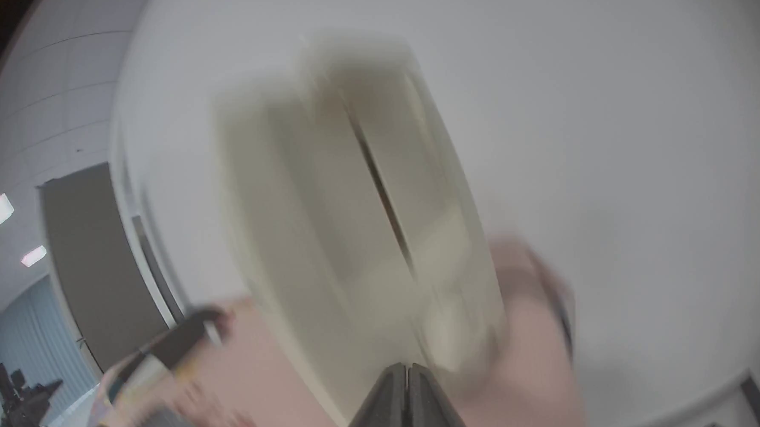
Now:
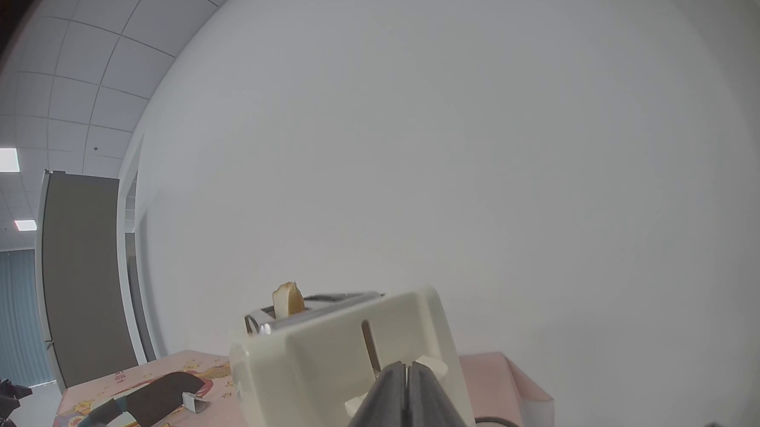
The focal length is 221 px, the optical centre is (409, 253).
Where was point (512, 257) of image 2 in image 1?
[516, 114]
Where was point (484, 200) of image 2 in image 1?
[477, 55]
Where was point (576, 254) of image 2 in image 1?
[588, 111]
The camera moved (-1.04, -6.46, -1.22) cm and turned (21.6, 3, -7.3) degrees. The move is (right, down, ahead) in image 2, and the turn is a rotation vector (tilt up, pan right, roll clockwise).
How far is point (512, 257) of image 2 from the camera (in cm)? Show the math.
Match in image 1: (516, 114)
Lens distortion: too large to triangulate
Depth by eye ≈ 30.3 cm
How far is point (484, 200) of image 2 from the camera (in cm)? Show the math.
Match in image 1: (477, 55)
Lens distortion: too large to triangulate
Depth by eye ≈ 30.6 cm
